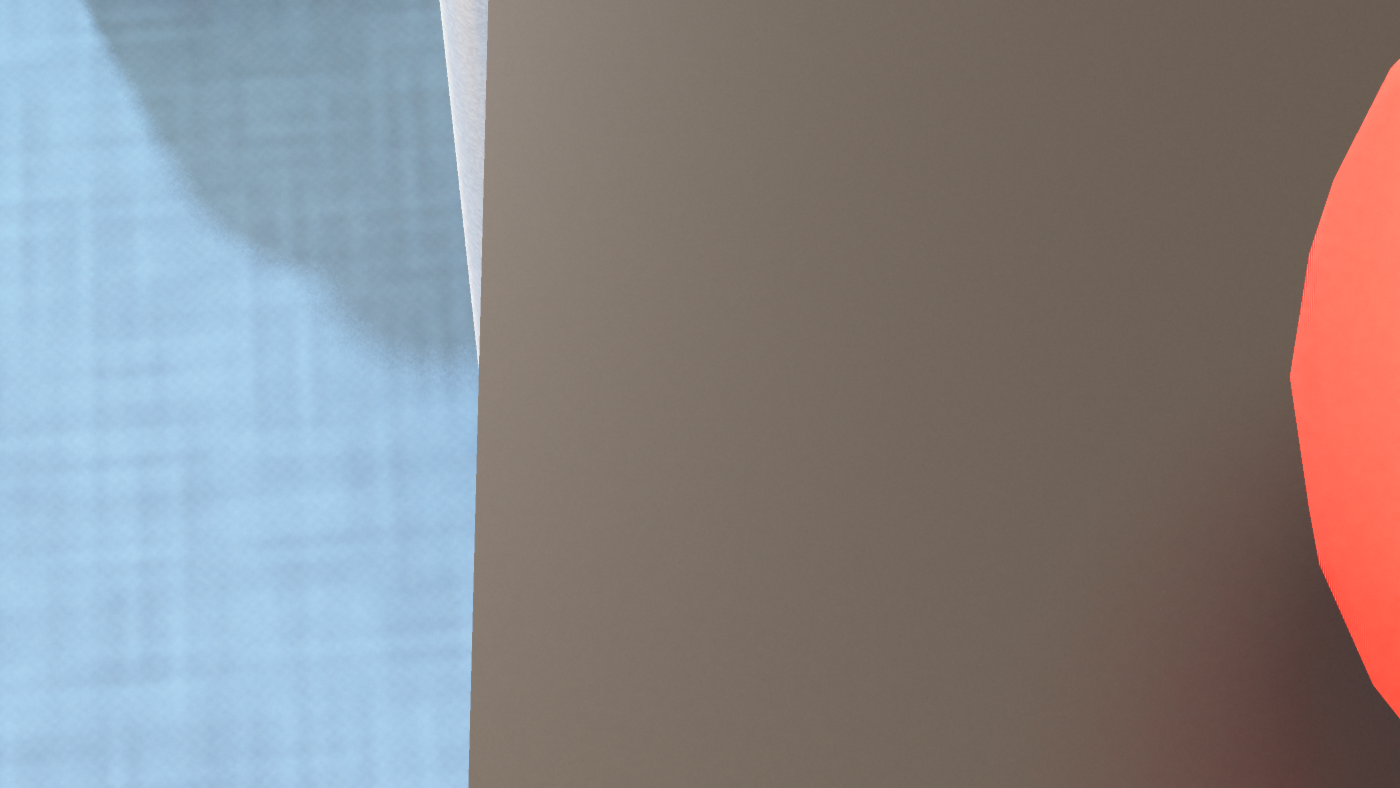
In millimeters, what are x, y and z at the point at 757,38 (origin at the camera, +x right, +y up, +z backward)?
(4, 23, -214)

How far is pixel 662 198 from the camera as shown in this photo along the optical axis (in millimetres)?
208

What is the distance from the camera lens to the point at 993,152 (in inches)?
8.25

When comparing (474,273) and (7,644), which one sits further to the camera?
(7,644)

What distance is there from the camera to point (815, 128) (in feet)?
0.690

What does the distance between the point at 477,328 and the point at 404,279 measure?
0.159 meters

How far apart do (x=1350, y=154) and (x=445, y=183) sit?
28.7 centimetres

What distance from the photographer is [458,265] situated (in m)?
0.442

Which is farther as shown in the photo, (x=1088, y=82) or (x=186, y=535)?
(x=186, y=535)

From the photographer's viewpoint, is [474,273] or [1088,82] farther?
[474,273]

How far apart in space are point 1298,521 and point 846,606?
2.8 cm

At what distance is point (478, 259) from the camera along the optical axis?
0.887 feet

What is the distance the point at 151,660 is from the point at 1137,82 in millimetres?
231

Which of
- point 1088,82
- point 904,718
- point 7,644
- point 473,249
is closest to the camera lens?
point 904,718

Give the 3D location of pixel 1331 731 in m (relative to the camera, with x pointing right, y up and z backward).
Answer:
(0.037, -0.020, -0.190)

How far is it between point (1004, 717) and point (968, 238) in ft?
0.108

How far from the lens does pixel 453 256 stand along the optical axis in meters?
0.443

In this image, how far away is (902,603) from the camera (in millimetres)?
194

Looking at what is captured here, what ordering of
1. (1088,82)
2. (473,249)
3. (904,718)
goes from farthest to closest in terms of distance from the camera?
1. (473,249)
2. (1088,82)
3. (904,718)

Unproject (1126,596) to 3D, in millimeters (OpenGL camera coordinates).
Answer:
(26, -12, -194)

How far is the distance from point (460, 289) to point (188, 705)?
2.73 inches

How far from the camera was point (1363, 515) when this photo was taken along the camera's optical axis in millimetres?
162

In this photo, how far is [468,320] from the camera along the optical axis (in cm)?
43.8
